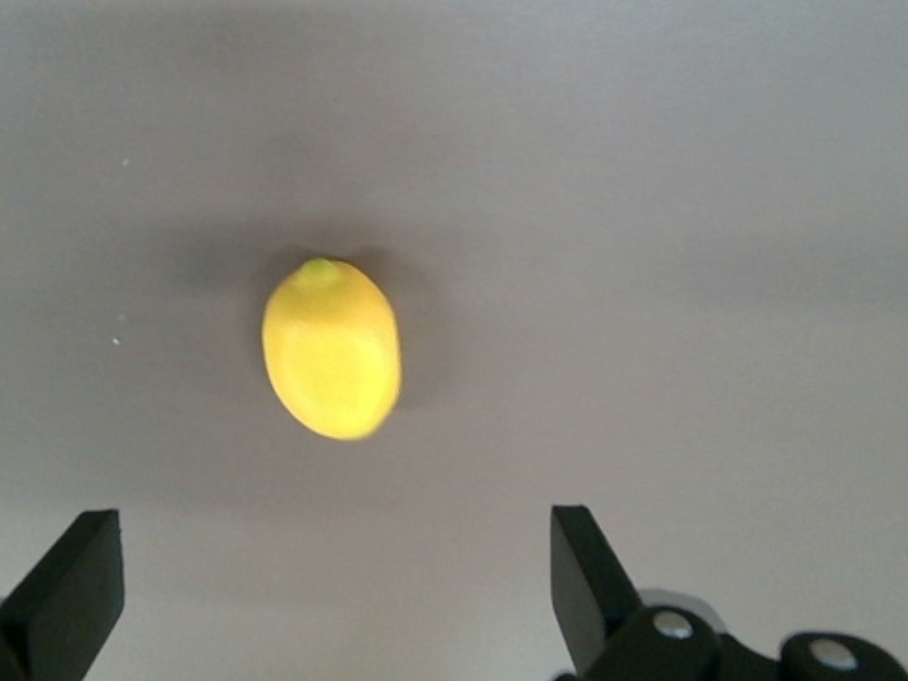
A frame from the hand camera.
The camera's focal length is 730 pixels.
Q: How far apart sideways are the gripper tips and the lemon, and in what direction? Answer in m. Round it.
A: Left 0.01 m
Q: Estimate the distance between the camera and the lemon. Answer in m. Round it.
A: Roughly 0.32 m
